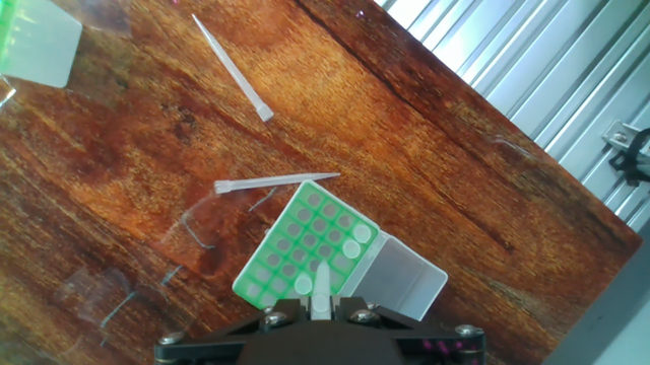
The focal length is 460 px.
Distance between pixel [189, 311] and pixel [298, 172] please
In centimetres, please. A rough figure will do. Use a full sentence. The segment joining pixel [189, 311] and pixel [298, 172] has a length of 21 cm.
Distance of pixel [45, 201] relative to pixel [185, 143], in centimetres? A rough figure will do. Tell me briefly. Straight-line distance, pixel [185, 143] to pixel [45, 201]: 18 cm.
At what distance from the camera does pixel [185, 143] appear, in centimetres? A rough figure will do. Use a full sentence. Pixel [185, 143] appears at a camera distance of 55 cm.
Say the depth of pixel [150, 88]. In centimetres, please. A rough figure will do. Use a full sentence. The camera sees pixel [150, 88] at a depth of 55 cm.
What's the camera's distance to pixel [468, 234], in centimetres? A rough figure will do. Use a full sentence. From where the picture was taken, pixel [468, 234] is about 57 cm away.
So how far away from us is pixel [298, 172] in this picture, in centimetres? A rough figure will do. Use a full sentence. The estimated depth of pixel [298, 172] from the camera is 56 cm.
